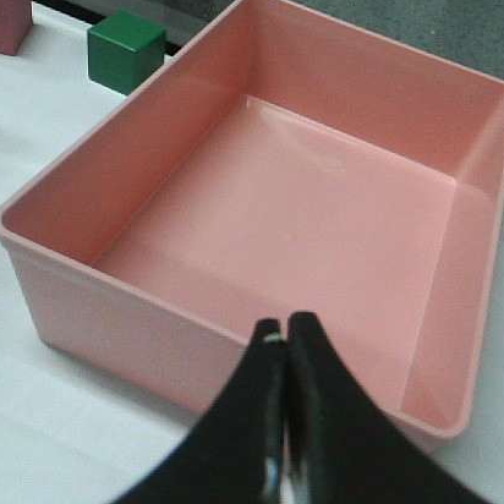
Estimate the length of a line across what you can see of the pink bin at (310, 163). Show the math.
True span ≈ 25.6 cm
Edges: (43, 172), (496, 244)
Span in the image = √((496 − 43)² + (244 − 172)²) = 459 px
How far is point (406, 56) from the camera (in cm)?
49.3
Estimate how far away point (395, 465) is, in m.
0.067
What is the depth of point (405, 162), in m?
0.549
